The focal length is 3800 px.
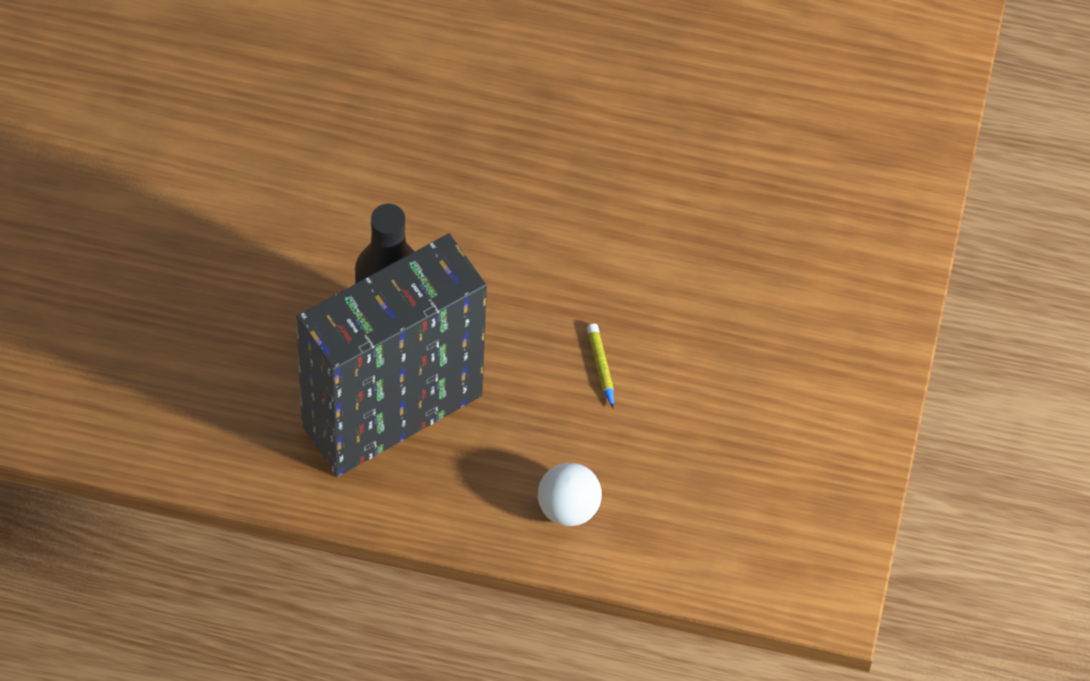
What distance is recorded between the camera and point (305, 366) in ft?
10.91

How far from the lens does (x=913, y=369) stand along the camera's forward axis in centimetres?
350.0

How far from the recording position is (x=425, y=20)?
3657 millimetres

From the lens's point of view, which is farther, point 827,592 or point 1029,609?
point 1029,609

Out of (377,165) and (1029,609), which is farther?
(1029,609)

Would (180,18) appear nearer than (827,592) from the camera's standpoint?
No

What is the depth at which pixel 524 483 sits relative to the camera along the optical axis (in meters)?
3.43

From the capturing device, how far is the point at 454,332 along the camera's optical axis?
3322mm

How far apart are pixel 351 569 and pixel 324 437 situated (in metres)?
0.72

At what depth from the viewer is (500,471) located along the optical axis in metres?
3.44

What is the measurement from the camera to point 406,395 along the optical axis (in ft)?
11.06

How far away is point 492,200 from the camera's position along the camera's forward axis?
3.57 metres

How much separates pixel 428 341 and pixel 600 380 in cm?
23.1

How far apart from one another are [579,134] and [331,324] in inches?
17.57

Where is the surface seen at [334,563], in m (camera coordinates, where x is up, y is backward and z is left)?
(-0.240, -4.097, 0.227)

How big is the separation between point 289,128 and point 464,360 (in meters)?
0.35

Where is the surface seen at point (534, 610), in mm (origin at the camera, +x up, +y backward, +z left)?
(-291, -4079, 11)
